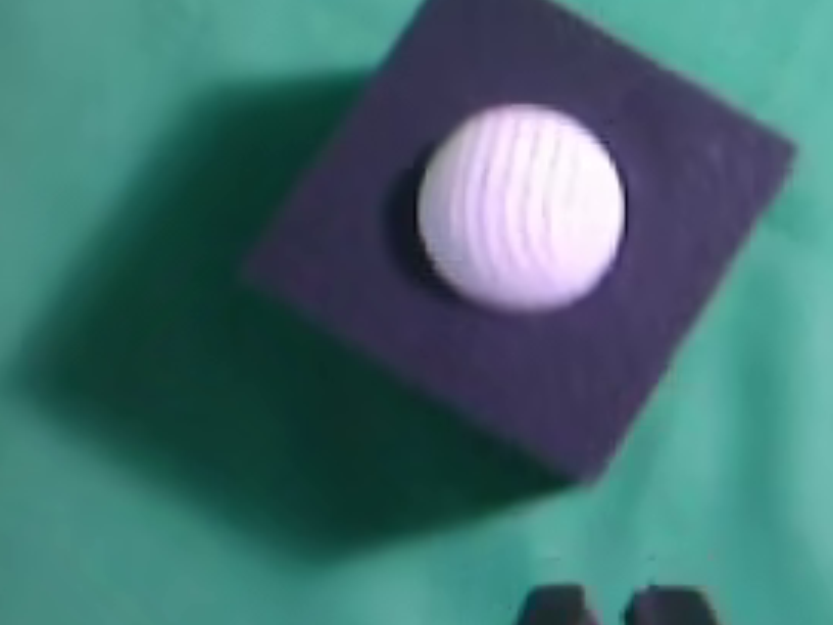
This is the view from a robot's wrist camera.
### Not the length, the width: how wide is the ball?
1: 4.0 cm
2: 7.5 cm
1

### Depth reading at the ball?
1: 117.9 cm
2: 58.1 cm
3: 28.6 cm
3

